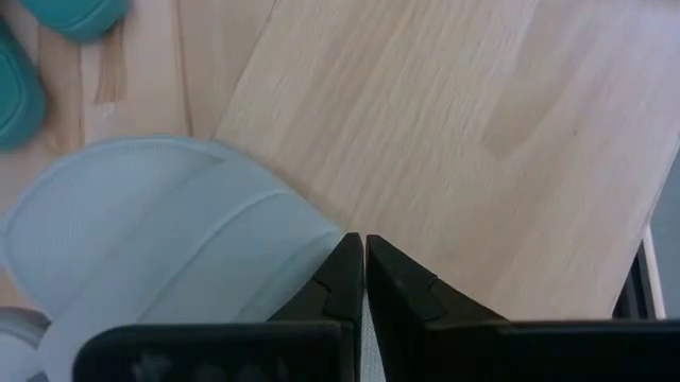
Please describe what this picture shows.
A black gripper is positioned over a pale, wood-grained surface, beside a light grey, fabric-like item with curved seams, with parts of teal objects visible in the upper left corner.
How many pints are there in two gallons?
16 pints
How far is the spot seen at (x=159, y=244) located from the surface at (x=116, y=96) (meters)? Tell me briefly.
About 0.274 m apart.
Tell me how far into the scene the surface at (x=137, y=244) sits, measured from the camera. [meters] Answer in a sentence.
That's 0.119 m.
How far is the spot seen at (x=159, y=244) from where the picture was taken (meters)? Tell me briefly.
0.117 m or so.
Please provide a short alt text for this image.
A black gripper reaches towards a pale grey item on a wood-grained surface.
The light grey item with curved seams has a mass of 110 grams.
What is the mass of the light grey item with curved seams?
The light grey item has a mass of 110 grams.
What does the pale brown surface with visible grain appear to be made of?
Wood or wood-effect laminate
How far is it from the surface at (x=137, y=244) over to the surface at (x=440, y=237) (meters)? Tell me briefly.
Just about 0.118 m.
